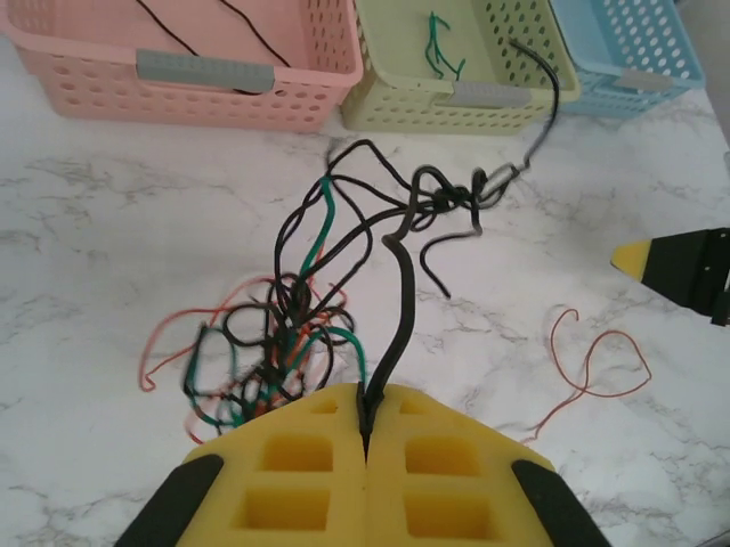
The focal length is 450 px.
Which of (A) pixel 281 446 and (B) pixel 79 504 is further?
(B) pixel 79 504

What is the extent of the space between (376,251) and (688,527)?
1.247 ft

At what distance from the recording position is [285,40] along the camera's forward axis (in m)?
0.392

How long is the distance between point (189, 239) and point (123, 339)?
3.14 inches

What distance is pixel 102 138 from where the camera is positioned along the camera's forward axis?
314 mm

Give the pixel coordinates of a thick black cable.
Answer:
[407, 299]

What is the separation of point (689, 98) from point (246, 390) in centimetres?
71.2

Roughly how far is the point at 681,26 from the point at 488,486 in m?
0.643

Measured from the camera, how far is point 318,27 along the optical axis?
0.372m

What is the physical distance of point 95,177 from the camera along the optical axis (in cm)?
30.5

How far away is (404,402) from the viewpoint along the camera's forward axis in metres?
0.082

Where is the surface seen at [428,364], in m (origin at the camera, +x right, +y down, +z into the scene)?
(0.052, 0.073, 0.356)

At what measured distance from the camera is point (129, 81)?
274 mm

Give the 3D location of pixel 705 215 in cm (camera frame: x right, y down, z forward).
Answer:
(43.3, -7.1, 55.6)

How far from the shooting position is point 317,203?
362mm

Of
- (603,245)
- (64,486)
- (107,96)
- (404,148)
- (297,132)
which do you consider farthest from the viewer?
(603,245)

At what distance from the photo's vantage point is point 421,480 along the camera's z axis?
0.060 metres

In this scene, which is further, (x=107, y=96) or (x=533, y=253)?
(x=533, y=253)

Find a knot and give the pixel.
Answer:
(439, 199)
